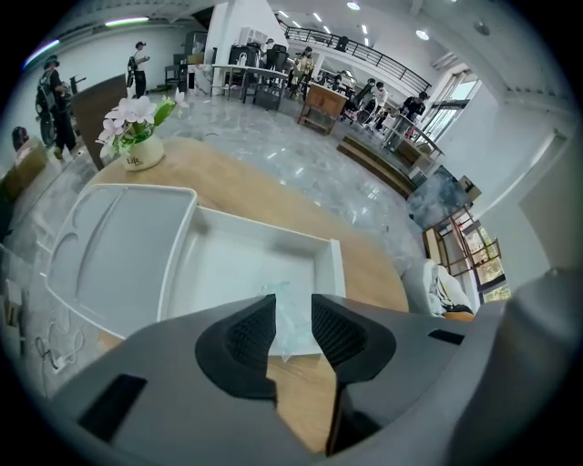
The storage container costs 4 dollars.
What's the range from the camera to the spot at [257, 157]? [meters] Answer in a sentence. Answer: Relative to the camera, the spot at [257, 157] sits at a depth of 1.20m.
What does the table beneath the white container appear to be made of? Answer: The table appears to be made of wood.
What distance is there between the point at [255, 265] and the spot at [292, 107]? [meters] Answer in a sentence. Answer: In the real scene, the point at [255, 265] and the spot at [292, 107] are separated by 3.37m, point to point.
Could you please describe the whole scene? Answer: A gripper with black fingertips extends over a wooden surface that holds a white container, its lid and a white pot of pale flowers. Beyond the table is a spacious indoor area with a shiny grey floor, desks and several people. A raised area with a dark railing is visible towards the back.
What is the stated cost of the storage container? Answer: 4 dollars
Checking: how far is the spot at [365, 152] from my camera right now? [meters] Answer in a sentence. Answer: The z-distance from the camera to the spot at [365, 152] is 2.05m.
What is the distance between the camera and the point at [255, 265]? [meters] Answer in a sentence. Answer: The camera is separated from the point at [255, 265] by 0.22m.
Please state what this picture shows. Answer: The picture shows a gripper positioned over an open white container on a wooden table, with a large room and several people in the background.
